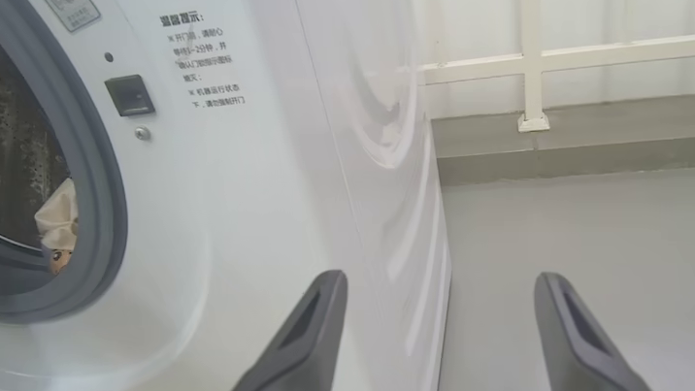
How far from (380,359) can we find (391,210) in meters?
0.141

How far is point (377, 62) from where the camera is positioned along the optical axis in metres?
0.443

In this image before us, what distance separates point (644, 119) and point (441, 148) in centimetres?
48.9

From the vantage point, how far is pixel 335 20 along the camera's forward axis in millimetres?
349

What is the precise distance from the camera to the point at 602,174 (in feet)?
3.352

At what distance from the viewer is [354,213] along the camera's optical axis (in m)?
0.354

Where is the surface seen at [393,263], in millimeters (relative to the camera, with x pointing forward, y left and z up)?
(450, -44, -64)

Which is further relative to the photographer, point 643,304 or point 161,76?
point 643,304

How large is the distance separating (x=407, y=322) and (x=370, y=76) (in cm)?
24.4

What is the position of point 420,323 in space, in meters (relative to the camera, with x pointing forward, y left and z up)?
(0.556, -0.087, -0.153)

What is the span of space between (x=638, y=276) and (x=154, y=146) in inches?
28.62

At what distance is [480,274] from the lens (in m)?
0.828

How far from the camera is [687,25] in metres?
1.009

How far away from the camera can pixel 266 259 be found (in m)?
0.318

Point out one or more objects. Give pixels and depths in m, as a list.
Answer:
- white railing (680, 44): 1.004 m

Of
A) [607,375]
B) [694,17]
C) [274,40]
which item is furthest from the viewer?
[694,17]

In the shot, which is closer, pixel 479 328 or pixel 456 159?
pixel 479 328

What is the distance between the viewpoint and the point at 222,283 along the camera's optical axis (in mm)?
339
